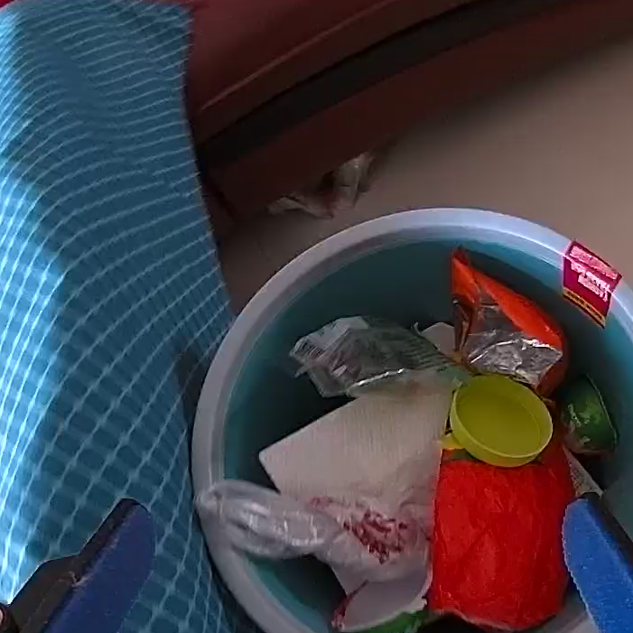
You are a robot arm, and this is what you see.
### From this vantage point, how far off is the patterned cloth?
1) 36 centimeters
2) 24 centimeters
3) 55 centimeters
4) 16 centimeters
2

### depth from camera for the orange-red snack packet at pixel column 505, row 332
1) 16 centimeters
2) 27 centimeters
3) 9 centimeters
2

### How far does the camera sit from the teal bin?
1) 6 centimeters
2) 30 centimeters
3) 10 centimeters
4) 17 centimeters
2

### Sanity check: how long is the orange-red snack packet at pixel column 505, row 332 really?
1) 5 centimeters
2) 3 centimeters
3) 7 centimeters
4) 11 centimeters
3

